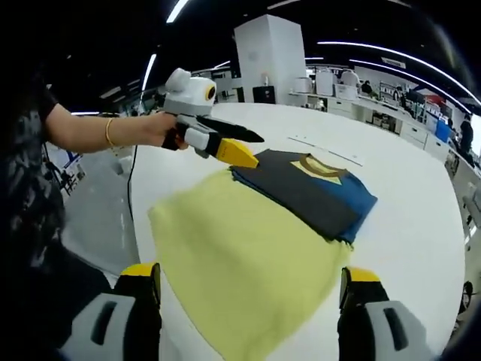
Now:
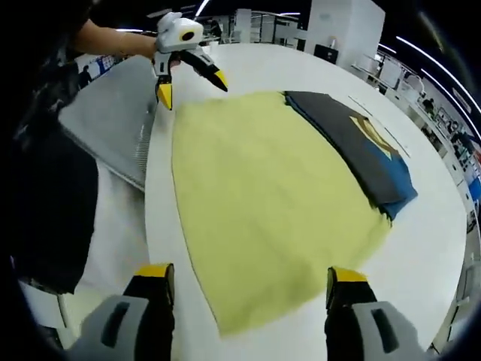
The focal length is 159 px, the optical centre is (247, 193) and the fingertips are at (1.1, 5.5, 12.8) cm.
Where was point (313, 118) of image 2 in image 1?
[258, 185]
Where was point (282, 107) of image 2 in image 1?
[231, 184]
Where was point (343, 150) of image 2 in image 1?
[289, 204]
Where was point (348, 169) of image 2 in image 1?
[298, 219]
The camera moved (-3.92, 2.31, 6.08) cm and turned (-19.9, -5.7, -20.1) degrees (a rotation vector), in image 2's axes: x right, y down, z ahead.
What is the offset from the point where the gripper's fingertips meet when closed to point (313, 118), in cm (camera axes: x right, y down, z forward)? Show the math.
Match in image 1: (258, 185)
Lens distortion: too large to triangulate
Depth ≈ 25.0 cm
Right of the camera ≈ 12.2 cm
Down from the camera ≈ -13.8 cm
Offset = (right, down, depth) - fingertips = (12.2, -13.8, 25.0) - (1.1, 5.5, 12.8) = (11.1, -19.3, 12.2) cm
Between the fingers? no
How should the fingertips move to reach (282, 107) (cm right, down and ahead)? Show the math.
Match in image 1: (231, 184)
Lens distortion: too large to triangulate
Depth ≈ 26.8 cm
Right of the camera ≈ 6.7 cm
Down from the camera ≈ -16.6 cm
Offset = (right, down, depth) - fingertips = (6.7, -16.6, 26.8) - (1.1, 5.5, 12.8) = (5.6, -22.1, 14.0) cm
Between the fingers? no
